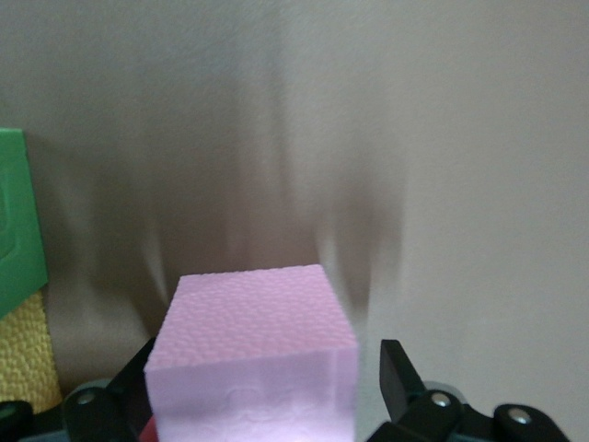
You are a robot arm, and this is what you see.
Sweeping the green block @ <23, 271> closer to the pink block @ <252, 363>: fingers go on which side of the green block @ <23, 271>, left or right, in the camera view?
left
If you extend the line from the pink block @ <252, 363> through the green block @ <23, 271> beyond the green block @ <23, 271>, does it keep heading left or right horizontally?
left
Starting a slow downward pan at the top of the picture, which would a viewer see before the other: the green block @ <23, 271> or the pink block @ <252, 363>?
the green block
